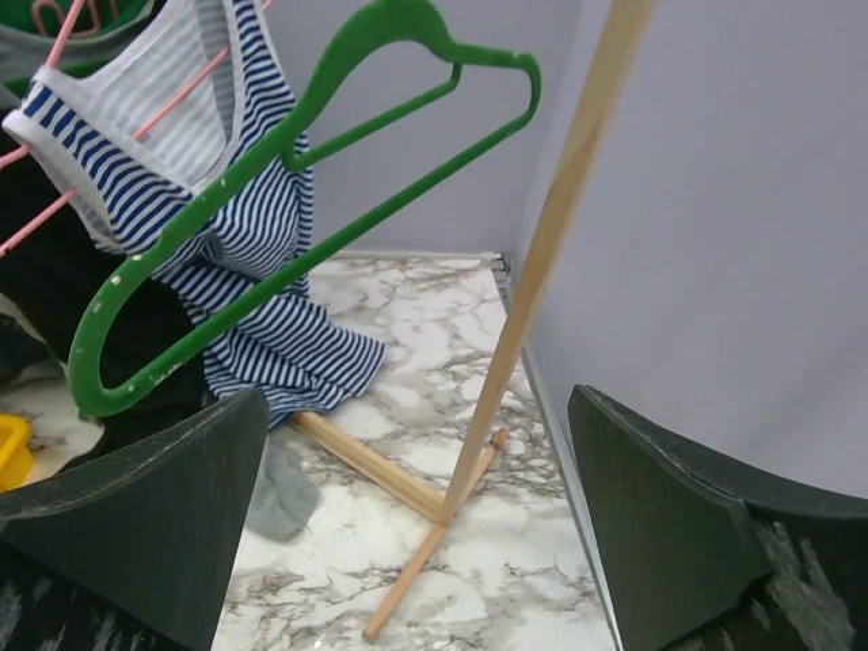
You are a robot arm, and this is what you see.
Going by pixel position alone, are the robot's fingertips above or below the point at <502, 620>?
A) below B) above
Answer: B
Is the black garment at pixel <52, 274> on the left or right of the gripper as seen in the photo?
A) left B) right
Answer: A
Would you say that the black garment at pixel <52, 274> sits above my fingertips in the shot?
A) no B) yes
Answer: B
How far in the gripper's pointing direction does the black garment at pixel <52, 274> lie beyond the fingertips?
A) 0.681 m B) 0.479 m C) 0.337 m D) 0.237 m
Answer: D
